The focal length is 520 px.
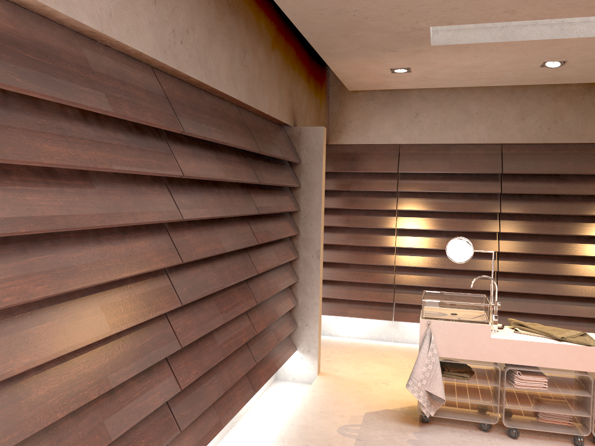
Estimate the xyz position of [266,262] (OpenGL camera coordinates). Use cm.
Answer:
(-21, -26, -342)

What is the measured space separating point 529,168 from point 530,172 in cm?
4

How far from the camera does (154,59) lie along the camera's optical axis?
7.00 feet

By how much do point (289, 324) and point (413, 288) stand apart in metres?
1.75

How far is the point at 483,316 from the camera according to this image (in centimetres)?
316

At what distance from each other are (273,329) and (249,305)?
0.69 meters

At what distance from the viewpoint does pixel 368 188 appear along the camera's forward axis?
17.3 feet

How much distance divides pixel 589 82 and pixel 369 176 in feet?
6.98

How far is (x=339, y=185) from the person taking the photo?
5363mm

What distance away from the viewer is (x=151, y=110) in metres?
2.03

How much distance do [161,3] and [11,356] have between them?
1502 mm

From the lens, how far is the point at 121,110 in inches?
70.6

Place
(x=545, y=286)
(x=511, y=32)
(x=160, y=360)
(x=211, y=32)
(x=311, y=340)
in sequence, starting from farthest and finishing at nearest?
(x=545, y=286) > (x=311, y=340) > (x=511, y=32) > (x=211, y=32) > (x=160, y=360)

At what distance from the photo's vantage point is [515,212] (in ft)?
16.1

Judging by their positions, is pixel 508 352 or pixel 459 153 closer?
pixel 508 352

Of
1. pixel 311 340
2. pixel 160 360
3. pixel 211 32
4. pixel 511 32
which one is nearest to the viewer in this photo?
pixel 160 360

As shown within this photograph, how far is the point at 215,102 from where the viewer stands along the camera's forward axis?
2.84m

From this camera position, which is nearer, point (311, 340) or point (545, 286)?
point (311, 340)

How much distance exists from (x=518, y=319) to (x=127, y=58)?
14.3 ft

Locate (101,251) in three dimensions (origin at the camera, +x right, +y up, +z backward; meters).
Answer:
(-0.68, -0.10, -1.79)

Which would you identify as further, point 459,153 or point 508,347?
point 459,153

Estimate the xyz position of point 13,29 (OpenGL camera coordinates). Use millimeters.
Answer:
(-801, 545, -1455)

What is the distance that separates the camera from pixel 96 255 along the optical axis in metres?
1.76
